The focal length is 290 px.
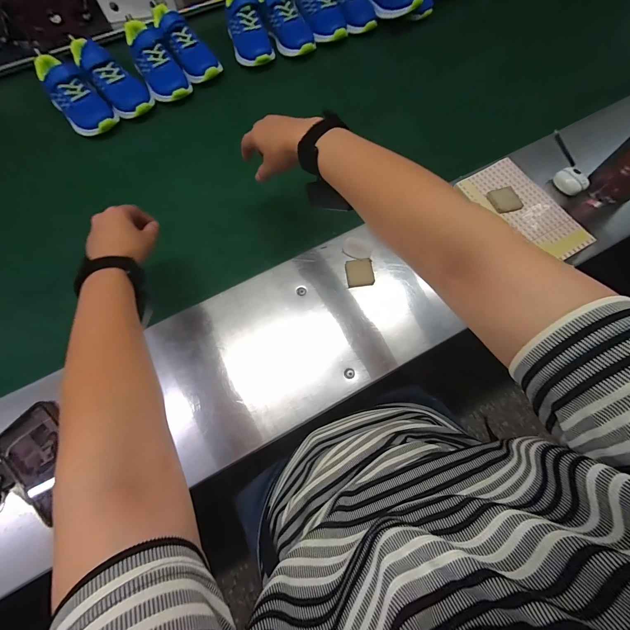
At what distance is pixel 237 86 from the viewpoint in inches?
28.37

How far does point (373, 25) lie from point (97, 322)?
0.92 metres

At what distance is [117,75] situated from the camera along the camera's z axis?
61.5cm

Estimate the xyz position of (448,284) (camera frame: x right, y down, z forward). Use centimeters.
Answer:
(11.2, -2.6, 24.4)

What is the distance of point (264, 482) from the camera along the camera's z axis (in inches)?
17.83

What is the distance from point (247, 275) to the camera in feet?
1.72

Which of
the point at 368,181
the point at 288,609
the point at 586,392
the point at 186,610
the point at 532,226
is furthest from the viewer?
the point at 532,226

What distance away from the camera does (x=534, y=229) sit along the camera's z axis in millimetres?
498

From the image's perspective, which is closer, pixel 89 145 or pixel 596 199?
pixel 596 199

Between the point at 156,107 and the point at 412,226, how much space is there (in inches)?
28.82

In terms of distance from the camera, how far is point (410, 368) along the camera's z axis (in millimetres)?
544

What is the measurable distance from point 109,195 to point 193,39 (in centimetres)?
40.0

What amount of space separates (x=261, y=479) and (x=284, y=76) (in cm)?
89.9

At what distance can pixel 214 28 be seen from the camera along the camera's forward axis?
29.53 inches

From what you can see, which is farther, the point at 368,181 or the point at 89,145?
the point at 89,145

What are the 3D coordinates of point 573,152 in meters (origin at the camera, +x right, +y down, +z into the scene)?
(0.484, -0.304, 0.548)

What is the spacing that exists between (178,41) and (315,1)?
337mm

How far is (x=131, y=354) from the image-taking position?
26.1 cm

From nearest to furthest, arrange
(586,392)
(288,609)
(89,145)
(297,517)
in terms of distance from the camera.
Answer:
1. (586,392)
2. (288,609)
3. (297,517)
4. (89,145)

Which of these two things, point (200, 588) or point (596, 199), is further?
point (596, 199)

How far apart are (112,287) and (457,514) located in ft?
1.15

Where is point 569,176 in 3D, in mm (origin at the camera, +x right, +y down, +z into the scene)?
(449, -243, 516)

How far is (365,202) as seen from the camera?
0.897ft
